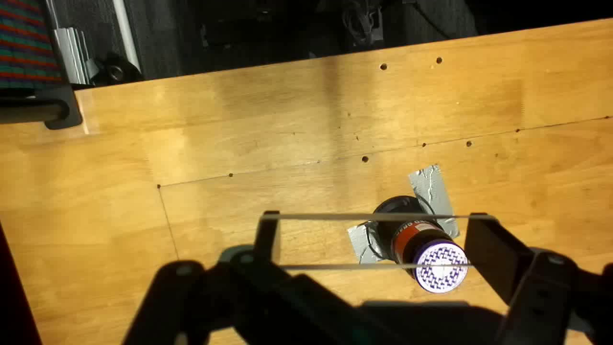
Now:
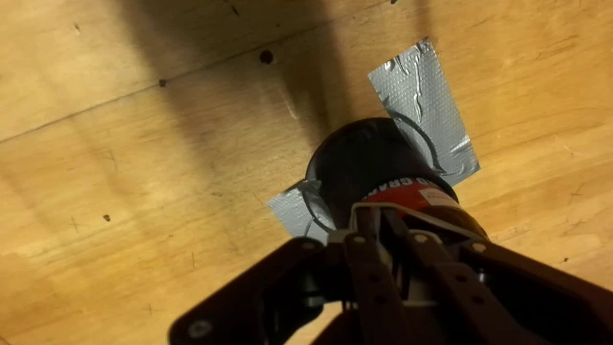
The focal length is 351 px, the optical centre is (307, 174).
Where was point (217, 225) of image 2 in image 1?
[318, 237]
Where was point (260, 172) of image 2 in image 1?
[348, 212]
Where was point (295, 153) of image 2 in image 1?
[367, 205]
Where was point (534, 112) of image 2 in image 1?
[488, 209]
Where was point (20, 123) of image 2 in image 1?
[253, 167]
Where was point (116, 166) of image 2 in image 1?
[283, 195]
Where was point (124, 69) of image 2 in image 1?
[305, 153]
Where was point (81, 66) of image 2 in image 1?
[289, 148]
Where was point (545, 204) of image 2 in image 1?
hidden
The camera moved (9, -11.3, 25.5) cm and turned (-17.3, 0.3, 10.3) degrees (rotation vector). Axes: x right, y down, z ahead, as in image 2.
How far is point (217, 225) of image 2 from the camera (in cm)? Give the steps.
In image 1: (318, 237)
Lens distortion: small
Corrected for the turn = (318, 237) rotated by (17.3, -0.3, -10.3) degrees = (318, 128)
Disparity in x = 318 − 217 = 101 px
Pixels from centre = 318 − 307 = 11 px
Depth = (focal length × move right − pixels from centre × move ahead) / disparity = (351 × 9 − 11 × 25.5) / 101 = (3159 − 280.5) / 101 = 2878.5 / 101 = 28.5 cm
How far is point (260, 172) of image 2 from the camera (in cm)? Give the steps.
In image 1: (348, 212)
Lens distortion: small
Corrected for the turn = (348, 212) rotated by (17.3, -0.3, -10.3) degrees = (343, 98)
Disparity in x = 343 − 260 = 83 px
Pixels from centre = 343 − 307 = 36 px
Depth = (focal length × move right − pixels from centre × move ahead) / disparity = (351 × 9 − 36 × 25.5) / 83 = (3159 − 918) / 83 = 2241 / 83 = 27.0 cm
